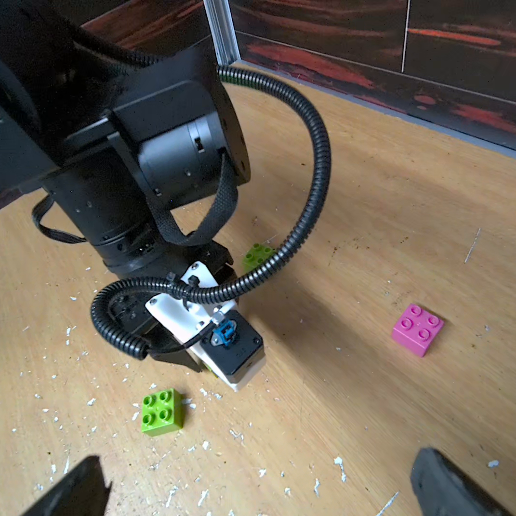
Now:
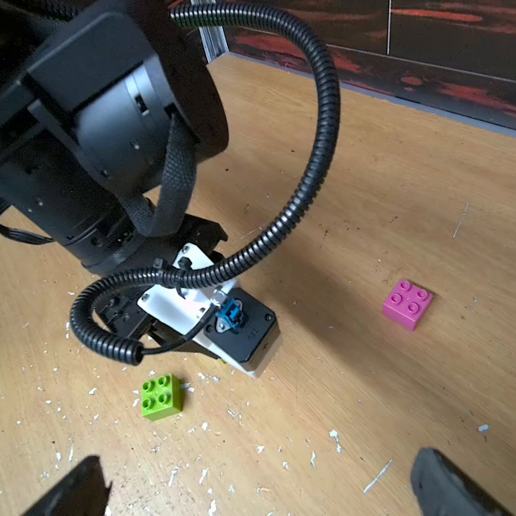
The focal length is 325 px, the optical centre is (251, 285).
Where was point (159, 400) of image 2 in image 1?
[160, 416]
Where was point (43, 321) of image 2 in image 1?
[43, 325]
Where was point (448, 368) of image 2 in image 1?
[457, 399]
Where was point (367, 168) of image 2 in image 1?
[378, 186]
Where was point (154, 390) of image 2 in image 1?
[155, 406]
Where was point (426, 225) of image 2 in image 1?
[437, 248]
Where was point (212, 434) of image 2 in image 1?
[213, 454]
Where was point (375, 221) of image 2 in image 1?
[385, 241]
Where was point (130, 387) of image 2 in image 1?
[130, 399]
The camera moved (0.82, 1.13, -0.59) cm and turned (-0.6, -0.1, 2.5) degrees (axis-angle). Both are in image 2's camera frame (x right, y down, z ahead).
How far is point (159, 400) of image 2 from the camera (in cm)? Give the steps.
Match in image 1: (160, 416)
Lens distortion: small, but non-square pixels can throw off triangulation
Estimated depth ≈ 30.3 cm
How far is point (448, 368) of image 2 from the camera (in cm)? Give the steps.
Match in image 1: (457, 399)
Lens distortion: small, but non-square pixels can throw off triangulation
Estimated depth ≈ 27.4 cm
